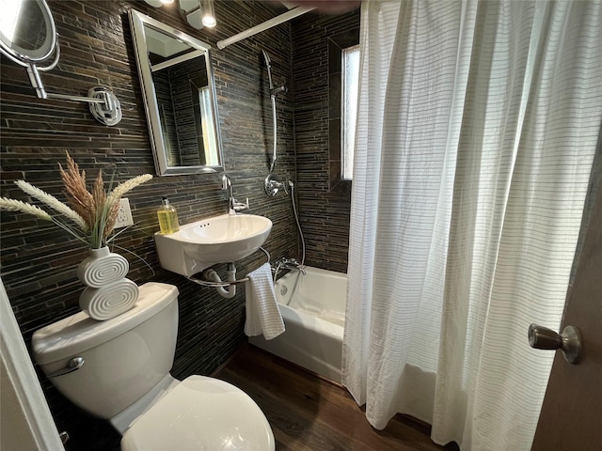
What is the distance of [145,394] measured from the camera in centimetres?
94

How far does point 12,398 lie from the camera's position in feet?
1.09

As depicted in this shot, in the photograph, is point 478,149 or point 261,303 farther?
point 261,303

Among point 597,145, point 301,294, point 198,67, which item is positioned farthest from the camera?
point 301,294

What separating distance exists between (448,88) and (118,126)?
1276 millimetres

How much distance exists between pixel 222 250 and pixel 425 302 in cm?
94

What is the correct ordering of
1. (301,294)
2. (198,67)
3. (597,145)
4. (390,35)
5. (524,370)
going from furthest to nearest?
(301,294) → (198,67) → (390,35) → (524,370) → (597,145)

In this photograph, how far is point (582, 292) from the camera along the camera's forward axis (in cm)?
43

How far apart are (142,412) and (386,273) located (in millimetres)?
1143

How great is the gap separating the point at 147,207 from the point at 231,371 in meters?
1.17

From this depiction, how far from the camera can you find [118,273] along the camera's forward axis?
80 cm

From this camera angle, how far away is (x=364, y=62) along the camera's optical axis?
98cm

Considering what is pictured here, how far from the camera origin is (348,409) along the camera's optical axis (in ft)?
4.17

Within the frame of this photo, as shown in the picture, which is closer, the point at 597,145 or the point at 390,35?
the point at 597,145

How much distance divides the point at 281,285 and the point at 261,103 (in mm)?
1420

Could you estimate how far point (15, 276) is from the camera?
740 mm

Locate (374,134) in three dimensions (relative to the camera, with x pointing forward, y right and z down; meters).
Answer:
(0.98, 0.31, -0.39)

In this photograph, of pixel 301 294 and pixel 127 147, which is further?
pixel 301 294

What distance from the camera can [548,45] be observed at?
0.64 meters

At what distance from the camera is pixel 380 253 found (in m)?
0.99

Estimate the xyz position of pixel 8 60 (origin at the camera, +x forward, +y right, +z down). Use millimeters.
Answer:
(704, -892, -504)

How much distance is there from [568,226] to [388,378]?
0.87 metres

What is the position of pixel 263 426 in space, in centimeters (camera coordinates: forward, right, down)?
(78, -13, 68)
